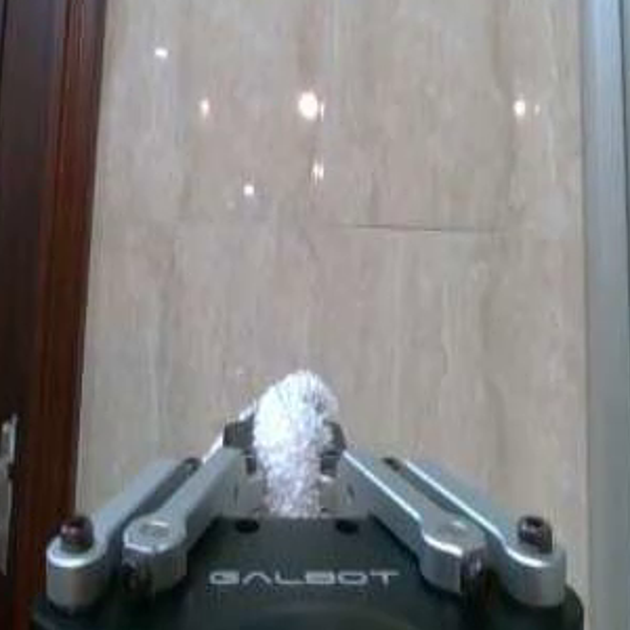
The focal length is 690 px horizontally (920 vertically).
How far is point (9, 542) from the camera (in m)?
0.814
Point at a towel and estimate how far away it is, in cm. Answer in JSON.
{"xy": [295, 448], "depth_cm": 19.2}
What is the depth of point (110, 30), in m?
0.780
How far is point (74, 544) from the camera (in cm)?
12.9
